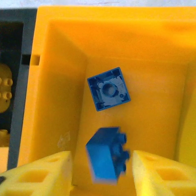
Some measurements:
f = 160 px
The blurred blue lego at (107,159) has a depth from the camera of twelve centimetres.
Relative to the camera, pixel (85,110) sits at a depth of seventeen centimetres.
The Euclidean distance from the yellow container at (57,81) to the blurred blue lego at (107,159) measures seven centimetres.
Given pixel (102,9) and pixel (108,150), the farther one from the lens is pixel (108,150).
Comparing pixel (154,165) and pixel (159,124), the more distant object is pixel (159,124).
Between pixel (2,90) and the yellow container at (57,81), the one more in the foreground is the yellow container at (57,81).
